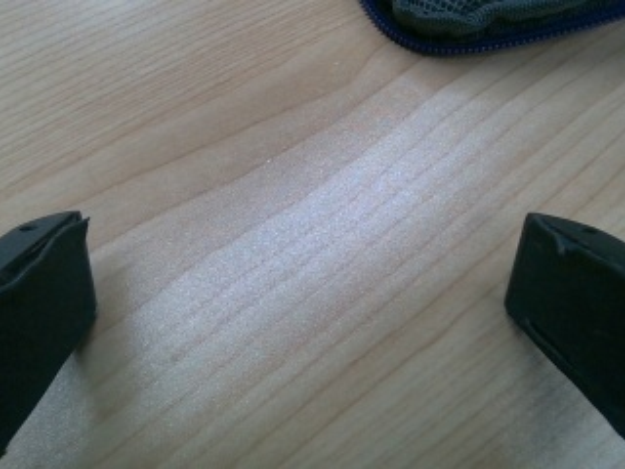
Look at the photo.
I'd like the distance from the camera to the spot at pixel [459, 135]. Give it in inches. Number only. 4.7
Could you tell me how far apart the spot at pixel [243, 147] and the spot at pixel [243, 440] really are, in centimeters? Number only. 7.0
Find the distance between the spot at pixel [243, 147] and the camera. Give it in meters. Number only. 0.112
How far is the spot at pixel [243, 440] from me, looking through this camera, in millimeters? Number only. 86
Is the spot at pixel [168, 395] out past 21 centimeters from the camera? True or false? false
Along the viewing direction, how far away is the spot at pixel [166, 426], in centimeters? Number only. 8.5
